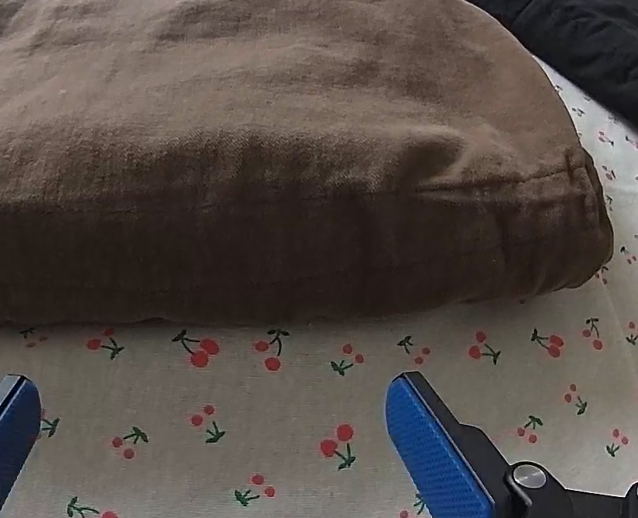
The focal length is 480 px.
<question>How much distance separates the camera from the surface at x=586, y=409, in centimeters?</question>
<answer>17.4 cm</answer>
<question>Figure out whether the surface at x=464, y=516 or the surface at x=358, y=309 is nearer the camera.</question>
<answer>The surface at x=464, y=516</answer>
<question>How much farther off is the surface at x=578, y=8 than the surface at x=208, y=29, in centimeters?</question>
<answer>11.0 cm</answer>
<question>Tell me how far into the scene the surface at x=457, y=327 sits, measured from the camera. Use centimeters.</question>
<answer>19.2 cm</answer>
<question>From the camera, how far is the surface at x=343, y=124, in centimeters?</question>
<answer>17.5 cm</answer>
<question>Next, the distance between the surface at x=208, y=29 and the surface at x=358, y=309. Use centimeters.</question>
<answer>16.2 cm</answer>
